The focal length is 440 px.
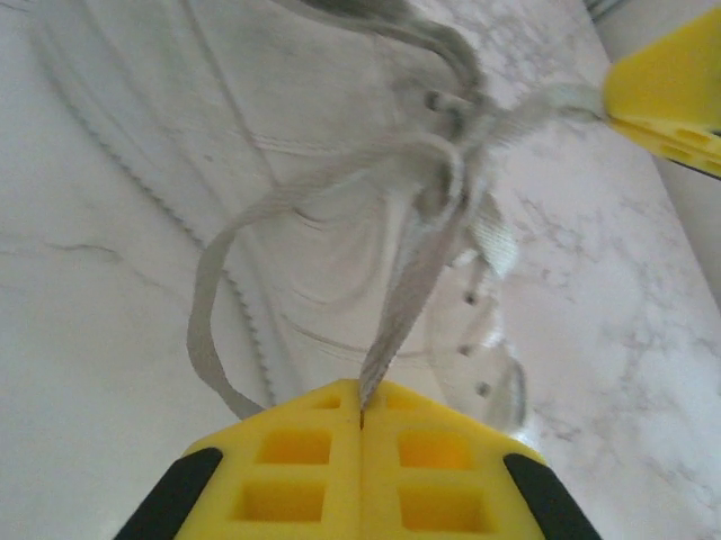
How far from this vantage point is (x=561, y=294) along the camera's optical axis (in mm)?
322

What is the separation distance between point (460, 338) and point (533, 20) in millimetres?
491

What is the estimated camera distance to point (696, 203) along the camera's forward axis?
2.043 ft

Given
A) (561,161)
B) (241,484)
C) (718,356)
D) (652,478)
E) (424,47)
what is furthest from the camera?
(718,356)

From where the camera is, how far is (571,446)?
270mm

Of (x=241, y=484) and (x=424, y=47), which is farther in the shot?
(x=424, y=47)

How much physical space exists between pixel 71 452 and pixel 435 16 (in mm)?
357

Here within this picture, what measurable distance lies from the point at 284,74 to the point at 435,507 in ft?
0.31

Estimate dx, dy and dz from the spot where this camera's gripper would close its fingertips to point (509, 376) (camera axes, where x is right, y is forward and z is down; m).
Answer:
(0.041, 0.028, 0.001)

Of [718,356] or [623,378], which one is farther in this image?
[718,356]

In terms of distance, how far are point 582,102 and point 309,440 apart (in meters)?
0.13

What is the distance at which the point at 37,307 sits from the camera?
127 millimetres

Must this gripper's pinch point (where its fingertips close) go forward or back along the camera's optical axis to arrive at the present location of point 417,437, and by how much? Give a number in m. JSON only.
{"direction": "back", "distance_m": 0.024}

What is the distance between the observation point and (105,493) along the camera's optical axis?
12.2 centimetres

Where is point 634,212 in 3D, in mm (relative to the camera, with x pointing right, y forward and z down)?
(309, 491, -63)

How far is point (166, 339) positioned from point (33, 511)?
5.5cm

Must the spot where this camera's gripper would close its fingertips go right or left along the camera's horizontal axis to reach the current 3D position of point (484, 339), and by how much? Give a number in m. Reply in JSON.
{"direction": "right", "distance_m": 0.034}

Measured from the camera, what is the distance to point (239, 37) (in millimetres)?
104

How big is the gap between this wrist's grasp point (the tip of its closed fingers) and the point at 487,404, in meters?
0.04

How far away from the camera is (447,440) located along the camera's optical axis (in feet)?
0.23

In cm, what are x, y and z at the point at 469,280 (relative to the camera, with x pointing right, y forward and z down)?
(3.0, 12.0, 0.3)

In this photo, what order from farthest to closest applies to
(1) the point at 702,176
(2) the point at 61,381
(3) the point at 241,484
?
1. (1) the point at 702,176
2. (2) the point at 61,381
3. (3) the point at 241,484

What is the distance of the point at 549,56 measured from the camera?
0.47m

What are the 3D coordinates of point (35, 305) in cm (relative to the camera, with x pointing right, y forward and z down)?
(-9.4, 12.6, 1.1)

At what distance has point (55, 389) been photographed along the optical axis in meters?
0.12

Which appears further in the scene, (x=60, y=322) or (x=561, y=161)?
(x=561, y=161)

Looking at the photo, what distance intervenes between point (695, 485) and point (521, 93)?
14.26 inches
